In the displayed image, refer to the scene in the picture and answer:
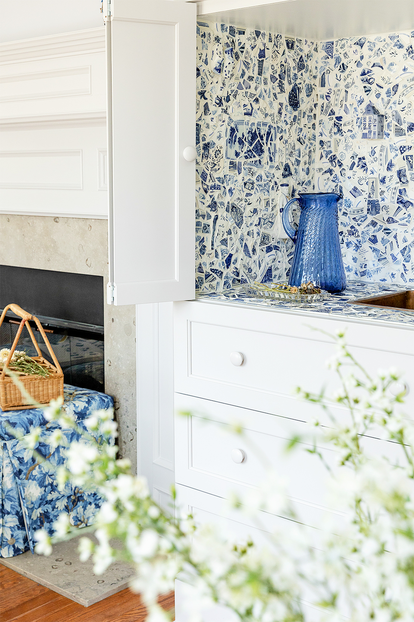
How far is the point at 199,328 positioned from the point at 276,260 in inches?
16.3

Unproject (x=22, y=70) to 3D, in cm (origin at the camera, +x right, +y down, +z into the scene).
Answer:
(-81, -105, 283)

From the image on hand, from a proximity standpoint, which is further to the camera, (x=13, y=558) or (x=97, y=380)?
(x=97, y=380)

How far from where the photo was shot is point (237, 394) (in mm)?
1562

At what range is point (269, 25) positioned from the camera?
1723 mm

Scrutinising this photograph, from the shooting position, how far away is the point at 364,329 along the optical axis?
131cm

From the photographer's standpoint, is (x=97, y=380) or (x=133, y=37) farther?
(x=97, y=380)

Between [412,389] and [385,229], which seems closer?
[412,389]

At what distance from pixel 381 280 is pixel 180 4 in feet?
3.04

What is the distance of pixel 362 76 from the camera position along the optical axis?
1867 millimetres

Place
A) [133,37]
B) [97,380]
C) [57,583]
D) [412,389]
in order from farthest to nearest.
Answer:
[97,380] → [57,583] → [133,37] → [412,389]

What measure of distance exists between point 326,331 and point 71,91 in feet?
5.78

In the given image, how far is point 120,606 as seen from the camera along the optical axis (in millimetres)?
2107

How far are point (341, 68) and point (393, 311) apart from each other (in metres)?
0.86

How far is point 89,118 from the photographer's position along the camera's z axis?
102 inches

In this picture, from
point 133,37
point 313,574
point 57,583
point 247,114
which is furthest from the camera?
point 57,583

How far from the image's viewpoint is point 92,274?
9.27 feet

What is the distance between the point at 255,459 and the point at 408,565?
3.97ft

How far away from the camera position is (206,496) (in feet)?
5.48

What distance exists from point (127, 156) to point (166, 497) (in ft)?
5.20

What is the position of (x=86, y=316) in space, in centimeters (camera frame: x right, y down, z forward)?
(-54, 3, 292)

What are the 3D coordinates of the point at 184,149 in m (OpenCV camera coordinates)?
(-0.05, -0.39, 1.59)

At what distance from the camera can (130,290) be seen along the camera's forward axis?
1.55 metres
